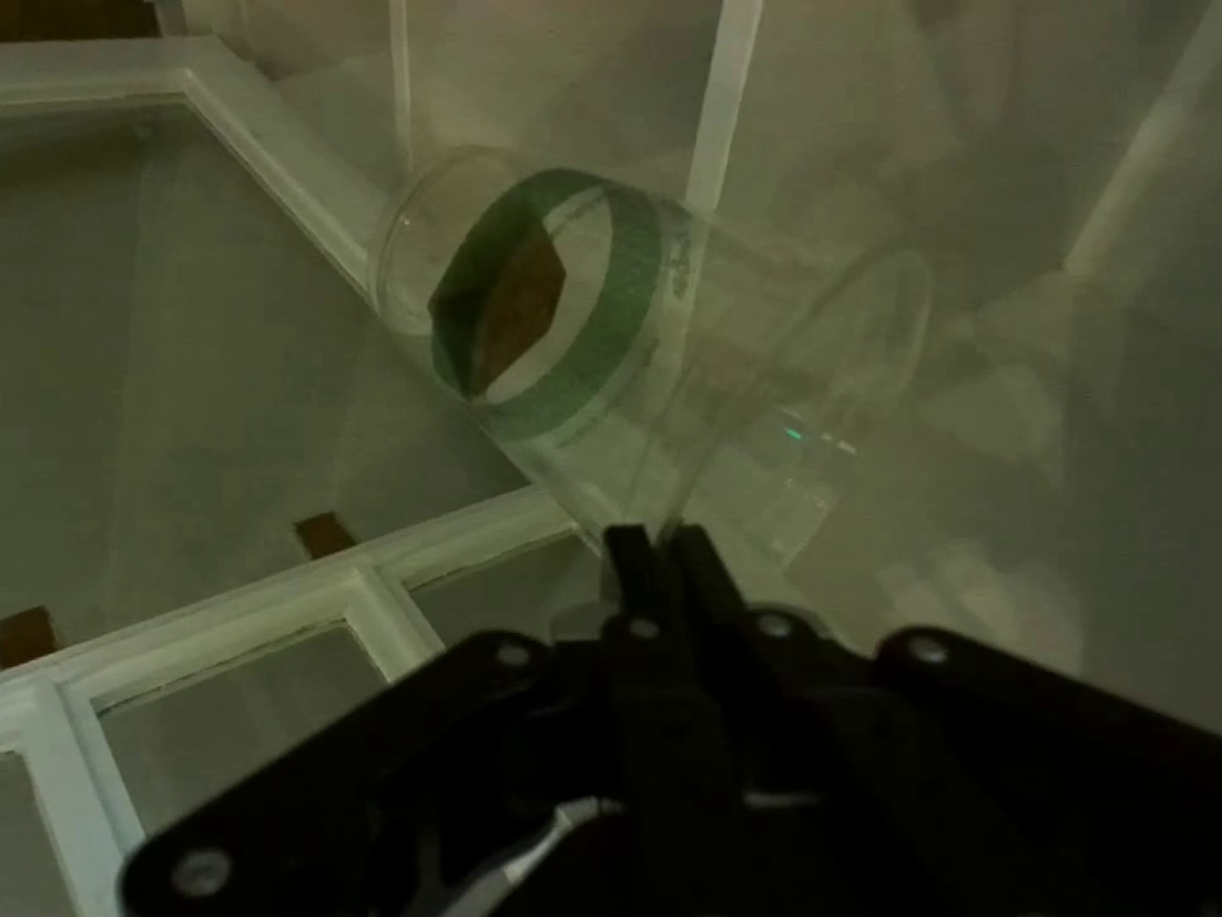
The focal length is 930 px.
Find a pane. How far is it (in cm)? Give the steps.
Pixel: (208, 730)
Edges: (122, 776), (356, 641)
Size in the image = sqrt((356 - 122)**2 + (776 - 641)**2) = 270 px
True size ~ 10.1 cm
Depth = focal length * true size / size in the image = 930 * 10.1 / 270 = 34.8 cm
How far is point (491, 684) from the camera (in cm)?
11.2
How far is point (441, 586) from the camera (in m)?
0.423
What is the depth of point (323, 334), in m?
0.588
